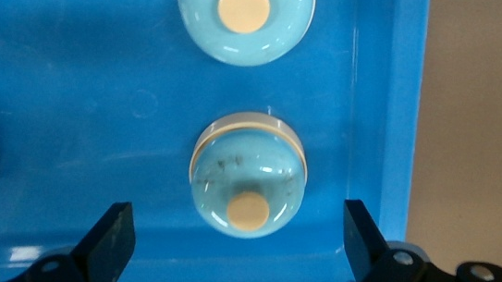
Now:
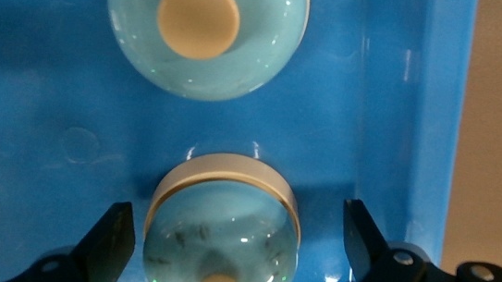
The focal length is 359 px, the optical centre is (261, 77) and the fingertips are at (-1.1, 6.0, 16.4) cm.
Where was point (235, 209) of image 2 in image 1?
[260, 147]
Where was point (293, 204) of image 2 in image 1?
[301, 149]
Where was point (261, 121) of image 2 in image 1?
[278, 87]
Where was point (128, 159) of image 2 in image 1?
[179, 115]
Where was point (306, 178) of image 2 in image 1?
[311, 133]
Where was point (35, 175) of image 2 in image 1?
[109, 126]
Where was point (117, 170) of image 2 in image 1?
[171, 123]
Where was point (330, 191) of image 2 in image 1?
[329, 145]
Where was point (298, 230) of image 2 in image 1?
[304, 170]
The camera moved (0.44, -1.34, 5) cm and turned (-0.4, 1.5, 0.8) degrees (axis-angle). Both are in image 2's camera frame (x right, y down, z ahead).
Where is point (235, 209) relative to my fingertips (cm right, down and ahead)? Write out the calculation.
In image 1: (260, 147)
Lens distortion: small
Corrected for the turn = (260, 147) rotated by (0.4, -1.5, -0.8) degrees = (252, 145)
Shift in y = 145 - 209 = -64 px
Pixels from centre = 145 - 77 = 68 px
Depth = (focal length * move down - pixels from centre * move ahead) / shift = (359 * (-1.34) - 68 * 5) / (-64) = (-481.06 - 340) / (-64) = -821.06 / (-64) = 12.8 cm
Right of the camera = (x - centre x) * depth / focal length = (235 - 261) * 12.8 / 359 = -0.9 cm
Down from the camera = (y - centre y) * depth / focal length = (209 - 77) * 12.8 / 359 = 4.7 cm
From the fingertips = (right, down, depth) - fingertips = (-0.9, 4.7, 12.8) - (-1.1, 6.0, 16.4) = (0.2, -1.3, -3.6) cm
Is that point where the fingertips would close? maybe
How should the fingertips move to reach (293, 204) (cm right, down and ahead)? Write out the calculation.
In image 1: (301, 149)
Lens distortion: small
Corrected for the turn = (301, 149) rotated by (0.4, -1.5, -0.8) degrees = (292, 146)
Shift in y = 146 - 204 = -58 px
Pixels from centre = 146 - 77 = 69 px
Depth = (focal length * move down - pixels from centre * move ahead) / shift = (359 * (-1.34) - 69 * 5) / (-58) = (-481.06 - 345) / (-58) = -826.06 / (-58) = 14.2 cm
Right of the camera = (x - centre x) * depth / focal length = (293 - 261) * 14.2 / 359 = 1.3 cm
Down from the camera = (y - centre y) * depth / focal length = (204 - 77) * 14.2 / 359 = 5.0 cm
From the fingertips = (right, down, depth) - fingertips = (1.3, 5.0, 14.2) - (-1.1, 6.0, 16.4) = (2.4, -1.0, -2.2) cm
Is that point where the fingertips would close? maybe
